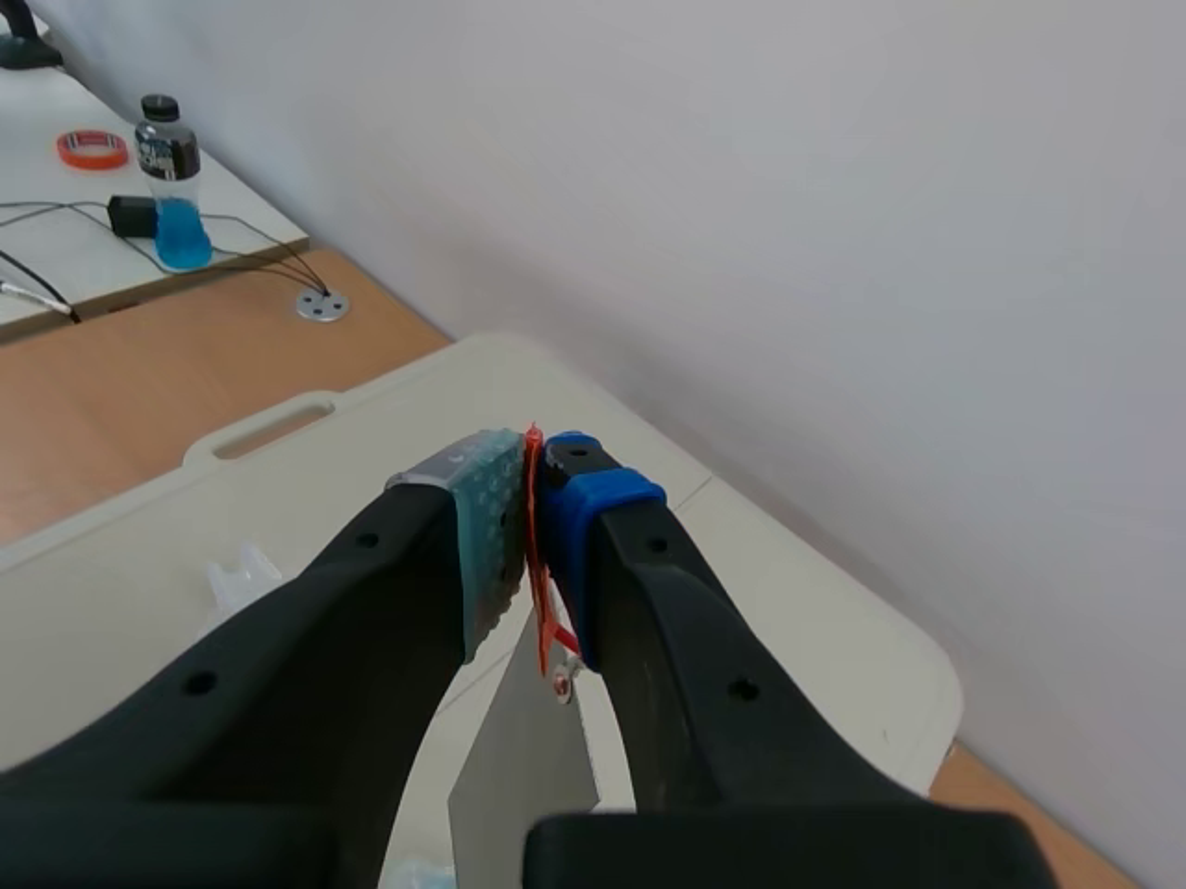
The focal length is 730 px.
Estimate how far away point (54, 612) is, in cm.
44.3
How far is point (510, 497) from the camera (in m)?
0.120
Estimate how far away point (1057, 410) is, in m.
0.589
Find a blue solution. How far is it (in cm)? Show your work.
Position in the image: (182, 241)
Endpoints: (184, 200), (184, 269)
Span in pixels = 269 - 200 = 69 px
True span ~ 9.1 cm
Depth = focal length * true span / span in pixels = 730 * 9.1 / 69 = 96.3 cm
